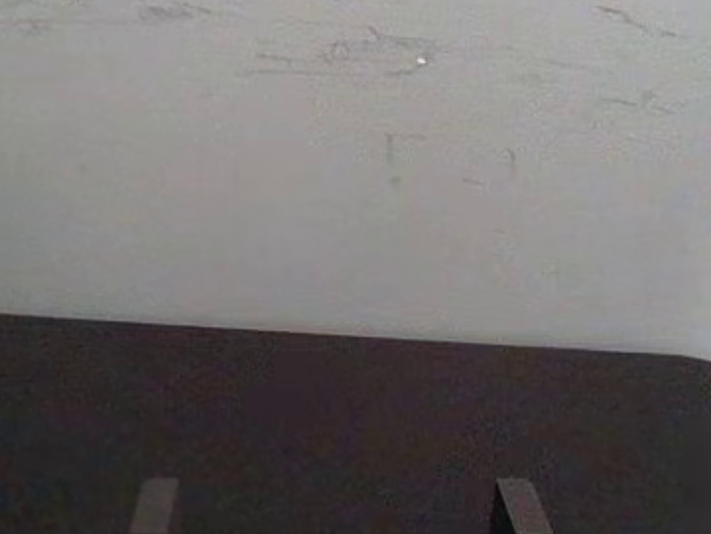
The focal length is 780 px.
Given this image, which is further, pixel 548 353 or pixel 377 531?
pixel 548 353

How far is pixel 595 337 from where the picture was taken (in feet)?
1.494

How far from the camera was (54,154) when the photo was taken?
372 mm

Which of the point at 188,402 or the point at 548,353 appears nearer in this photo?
the point at 188,402

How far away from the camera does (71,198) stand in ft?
1.259

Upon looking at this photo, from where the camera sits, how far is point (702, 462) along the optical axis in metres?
0.378

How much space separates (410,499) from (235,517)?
7.5 cm

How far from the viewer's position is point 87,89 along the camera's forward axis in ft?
1.173

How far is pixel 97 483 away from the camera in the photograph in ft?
1.014

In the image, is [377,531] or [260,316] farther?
[260,316]

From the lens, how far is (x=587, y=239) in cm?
42.2

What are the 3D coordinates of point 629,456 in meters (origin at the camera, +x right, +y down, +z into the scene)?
(0.128, 0.089, 0.375)

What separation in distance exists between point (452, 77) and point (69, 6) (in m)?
0.179

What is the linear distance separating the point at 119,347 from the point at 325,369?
0.106 metres

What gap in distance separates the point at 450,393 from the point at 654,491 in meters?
0.102

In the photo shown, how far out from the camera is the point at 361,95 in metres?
0.371

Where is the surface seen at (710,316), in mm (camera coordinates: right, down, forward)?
(201, 28, 454)

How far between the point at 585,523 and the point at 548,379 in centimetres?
9.6

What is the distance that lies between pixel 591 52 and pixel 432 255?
0.417 feet

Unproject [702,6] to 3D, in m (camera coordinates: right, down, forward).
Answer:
(0.158, -0.120, 0.364)

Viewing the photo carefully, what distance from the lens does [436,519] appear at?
1.060ft
